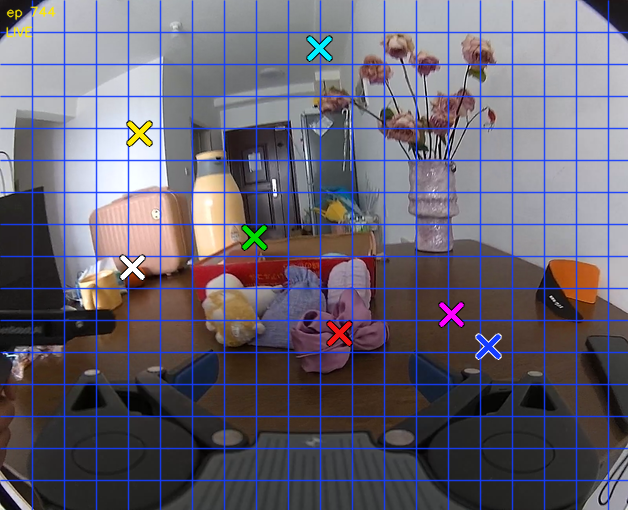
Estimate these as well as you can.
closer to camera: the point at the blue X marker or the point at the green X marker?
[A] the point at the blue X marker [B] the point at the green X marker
A

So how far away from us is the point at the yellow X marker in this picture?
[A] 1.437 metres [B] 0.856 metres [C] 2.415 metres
C

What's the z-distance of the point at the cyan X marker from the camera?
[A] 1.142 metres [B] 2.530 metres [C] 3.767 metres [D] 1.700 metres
B

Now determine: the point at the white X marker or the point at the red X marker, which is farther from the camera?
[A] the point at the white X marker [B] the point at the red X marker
A

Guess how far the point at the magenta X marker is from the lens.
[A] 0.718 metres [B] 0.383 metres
B

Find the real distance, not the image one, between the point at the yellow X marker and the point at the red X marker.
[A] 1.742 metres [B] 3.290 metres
B

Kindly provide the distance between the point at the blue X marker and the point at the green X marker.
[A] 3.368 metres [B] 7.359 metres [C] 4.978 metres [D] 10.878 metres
C

